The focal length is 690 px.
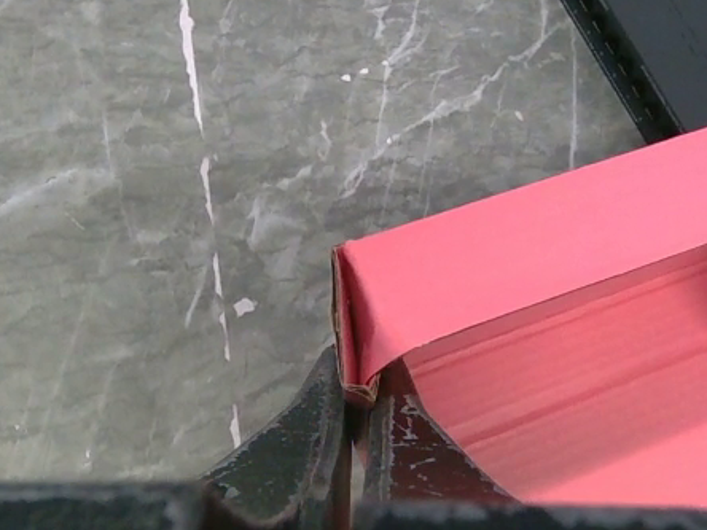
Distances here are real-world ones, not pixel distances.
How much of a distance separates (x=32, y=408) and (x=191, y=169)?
105 millimetres

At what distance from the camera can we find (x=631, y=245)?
110 millimetres

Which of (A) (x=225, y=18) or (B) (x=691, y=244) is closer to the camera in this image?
(B) (x=691, y=244)

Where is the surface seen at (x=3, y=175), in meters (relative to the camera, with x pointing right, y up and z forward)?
(-0.123, 0.031, 0.251)

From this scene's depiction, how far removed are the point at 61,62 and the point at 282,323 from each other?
0.433 ft

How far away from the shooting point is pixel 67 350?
0.237m

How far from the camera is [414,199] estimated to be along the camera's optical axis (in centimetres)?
30.9

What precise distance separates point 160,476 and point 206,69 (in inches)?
6.51

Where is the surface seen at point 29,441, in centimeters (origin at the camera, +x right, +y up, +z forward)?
(-10.3, -5.6, 22.4)

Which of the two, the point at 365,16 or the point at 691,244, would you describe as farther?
the point at 365,16

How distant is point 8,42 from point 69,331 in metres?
0.116

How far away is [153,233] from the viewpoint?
0.860ft

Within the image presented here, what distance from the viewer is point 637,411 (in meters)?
0.181

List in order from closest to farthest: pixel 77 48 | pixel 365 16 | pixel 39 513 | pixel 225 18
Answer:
pixel 39 513 → pixel 77 48 → pixel 225 18 → pixel 365 16

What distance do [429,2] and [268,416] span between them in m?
0.228

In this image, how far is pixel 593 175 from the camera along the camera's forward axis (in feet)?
0.386

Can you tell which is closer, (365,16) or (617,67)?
(365,16)

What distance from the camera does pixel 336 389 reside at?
0.115 meters

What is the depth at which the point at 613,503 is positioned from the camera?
18.3 cm

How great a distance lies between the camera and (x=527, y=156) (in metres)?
0.342

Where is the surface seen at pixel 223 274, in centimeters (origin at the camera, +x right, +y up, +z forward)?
(-4.9, -0.4, 26.6)

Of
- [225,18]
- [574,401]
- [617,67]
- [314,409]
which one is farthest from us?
[617,67]

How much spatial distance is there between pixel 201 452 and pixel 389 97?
0.180 meters
